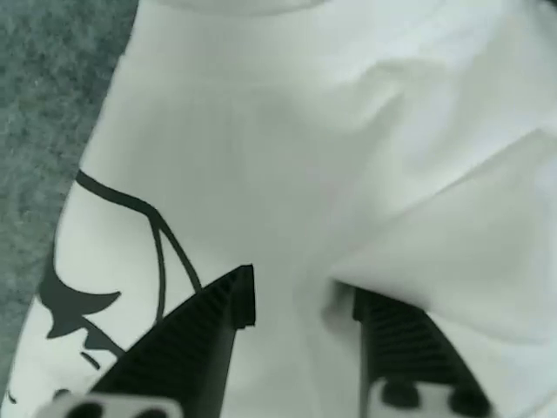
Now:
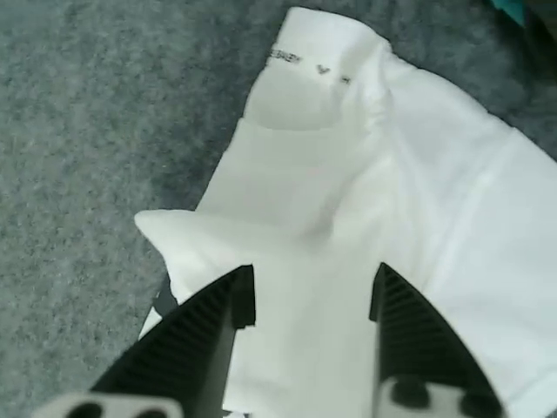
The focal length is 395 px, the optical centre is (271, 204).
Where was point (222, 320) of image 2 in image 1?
on the gripper
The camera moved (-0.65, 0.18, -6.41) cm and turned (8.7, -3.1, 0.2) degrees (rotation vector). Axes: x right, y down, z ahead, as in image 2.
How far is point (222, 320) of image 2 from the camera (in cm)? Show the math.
Same point in image 1: it moves with the camera, so can't triangulate
Depth ~ 10.7 cm
